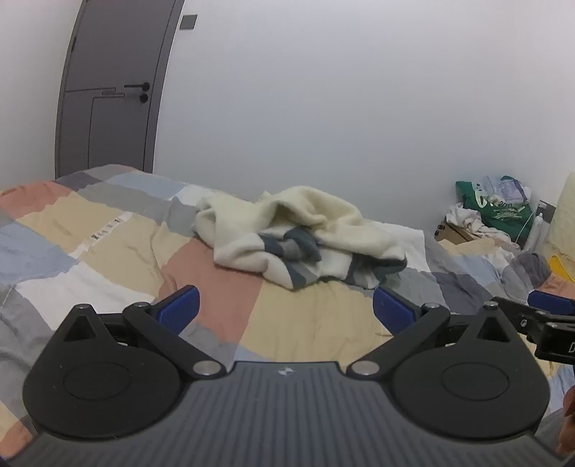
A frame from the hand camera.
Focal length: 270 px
Input: From where this photo was taken, how far away is the spot at pixel (311, 40)? Roughly is fine.
Output: 1096 mm
Input: Could you estimate how far the spot at pixel (469, 203) is from the camera? Roughly is fine.
Output: 1136 mm
Input: Calculate the distance from the spot at pixel (467, 129) to the spot at pixel (469, 203). Roughly is fine.
Output: 422 mm
Input: Please report the distance between the lens and the spot at pixel (321, 181). Roughly is fine.
Output: 1337 mm
Input: In this image, is the spot at pixel (467, 129) over 600 mm away from the camera? Reply YES or NO.
Output: YES
Input: So how far away from us is the spot at pixel (266, 93) in this picture? Roughly is fine.
Output: 1210 mm
Input: Which has the larger depth value, the spot at pixel (208, 69) or the spot at pixel (118, 223)?
Output: the spot at pixel (208, 69)
